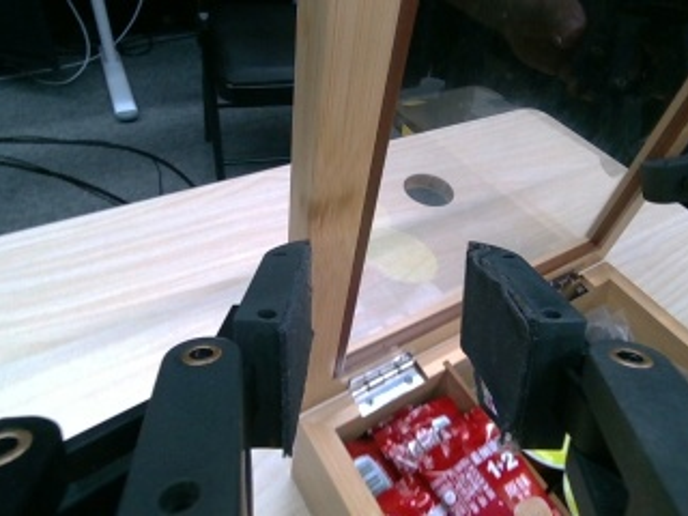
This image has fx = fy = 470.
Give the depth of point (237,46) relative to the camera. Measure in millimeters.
That's 1091 mm.
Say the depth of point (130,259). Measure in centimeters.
Its depth is about 35.4 cm.
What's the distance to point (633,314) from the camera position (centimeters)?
The depth is 28.7 cm.
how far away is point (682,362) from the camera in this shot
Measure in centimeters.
Around 26.8 cm.
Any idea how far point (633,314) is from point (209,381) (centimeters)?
30.0 cm or so.
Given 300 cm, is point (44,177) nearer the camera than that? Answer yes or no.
Yes
